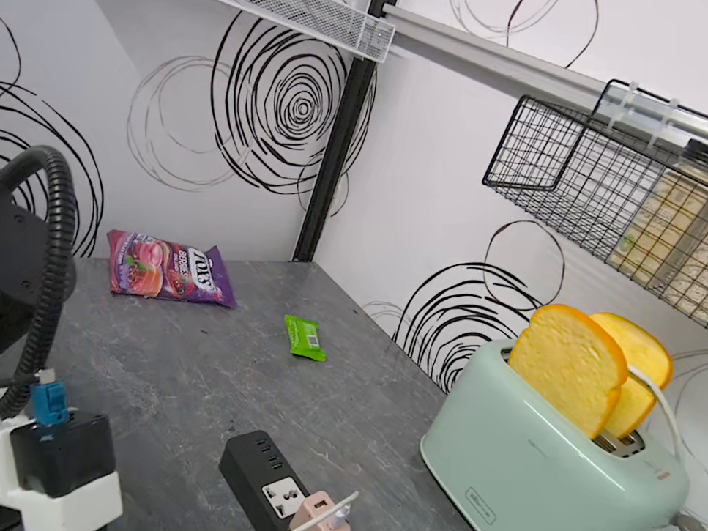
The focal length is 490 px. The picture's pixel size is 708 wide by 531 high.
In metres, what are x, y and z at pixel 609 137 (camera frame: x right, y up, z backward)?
(0.278, 0.126, -0.572)

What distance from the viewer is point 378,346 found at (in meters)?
0.784

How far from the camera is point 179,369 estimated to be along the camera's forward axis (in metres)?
0.561

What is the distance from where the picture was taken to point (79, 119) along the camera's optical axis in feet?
2.245

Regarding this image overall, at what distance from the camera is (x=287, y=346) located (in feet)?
2.249

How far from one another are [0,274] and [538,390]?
45.3cm

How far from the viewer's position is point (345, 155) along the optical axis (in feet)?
3.145

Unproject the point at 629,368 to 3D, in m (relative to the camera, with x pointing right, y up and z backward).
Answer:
(0.259, -0.093, -0.467)

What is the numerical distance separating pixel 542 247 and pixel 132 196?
0.610 metres

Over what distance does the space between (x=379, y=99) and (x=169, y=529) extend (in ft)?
2.390

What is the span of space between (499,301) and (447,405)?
0.224m

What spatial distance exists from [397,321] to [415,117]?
316 millimetres

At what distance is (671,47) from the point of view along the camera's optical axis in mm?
573

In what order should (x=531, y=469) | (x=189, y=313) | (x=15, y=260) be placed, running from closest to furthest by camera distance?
(x=15, y=260) → (x=531, y=469) → (x=189, y=313)

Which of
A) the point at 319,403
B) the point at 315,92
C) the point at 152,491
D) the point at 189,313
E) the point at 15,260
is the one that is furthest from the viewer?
the point at 315,92

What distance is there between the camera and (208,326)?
25.82 inches

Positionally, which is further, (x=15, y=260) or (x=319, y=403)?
(x=319, y=403)

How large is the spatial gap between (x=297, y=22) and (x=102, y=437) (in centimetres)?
66.5

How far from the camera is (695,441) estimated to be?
540mm

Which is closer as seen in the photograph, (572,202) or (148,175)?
(572,202)

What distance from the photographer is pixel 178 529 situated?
389 millimetres

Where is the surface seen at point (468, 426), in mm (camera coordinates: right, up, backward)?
(121, -162, -513)

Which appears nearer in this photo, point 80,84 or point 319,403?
point 319,403
